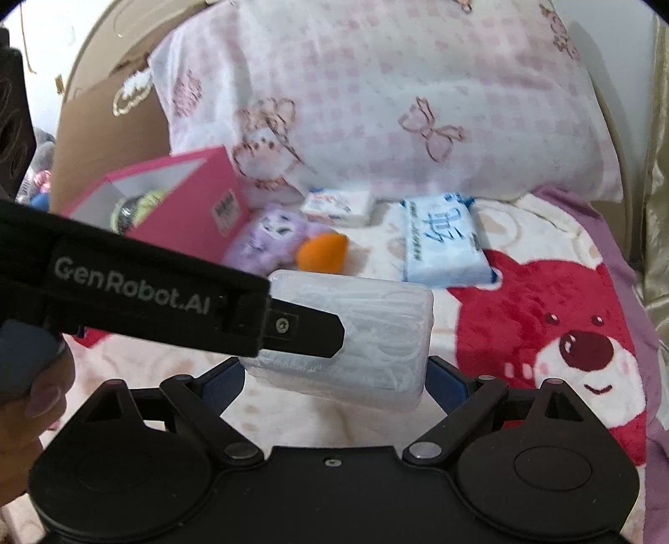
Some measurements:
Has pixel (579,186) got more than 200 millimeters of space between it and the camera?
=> yep
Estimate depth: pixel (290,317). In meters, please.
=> 0.103 meters
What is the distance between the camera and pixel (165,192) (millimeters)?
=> 399 millimeters
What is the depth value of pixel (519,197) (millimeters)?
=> 318 millimeters
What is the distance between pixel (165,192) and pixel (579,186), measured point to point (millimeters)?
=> 561 millimeters
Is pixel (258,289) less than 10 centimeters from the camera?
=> yep
